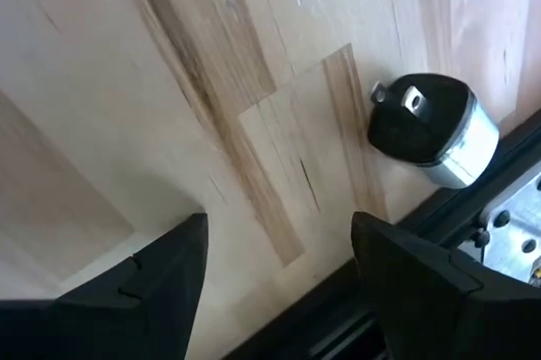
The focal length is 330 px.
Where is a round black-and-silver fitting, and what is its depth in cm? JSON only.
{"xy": [431, 128], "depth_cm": 10.1}
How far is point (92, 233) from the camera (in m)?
0.091
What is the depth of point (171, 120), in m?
0.088
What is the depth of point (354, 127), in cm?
11.9
